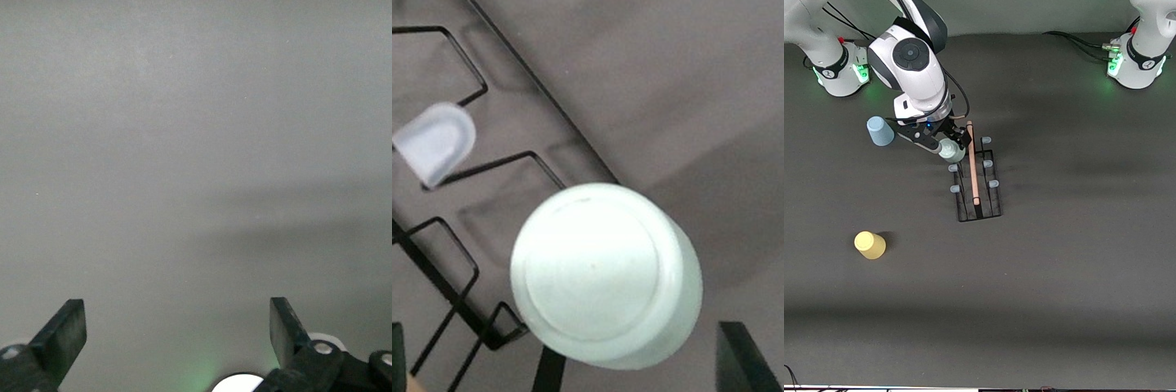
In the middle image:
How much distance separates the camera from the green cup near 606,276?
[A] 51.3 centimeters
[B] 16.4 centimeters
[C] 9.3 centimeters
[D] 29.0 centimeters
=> [B]
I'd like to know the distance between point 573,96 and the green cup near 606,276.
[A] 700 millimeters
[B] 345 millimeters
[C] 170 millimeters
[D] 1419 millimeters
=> [C]
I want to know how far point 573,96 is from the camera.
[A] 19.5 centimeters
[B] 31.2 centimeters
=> [B]
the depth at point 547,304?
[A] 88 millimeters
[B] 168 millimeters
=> [B]
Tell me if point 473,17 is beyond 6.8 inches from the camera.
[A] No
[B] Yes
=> [B]
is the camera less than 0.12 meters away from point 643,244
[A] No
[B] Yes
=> [A]
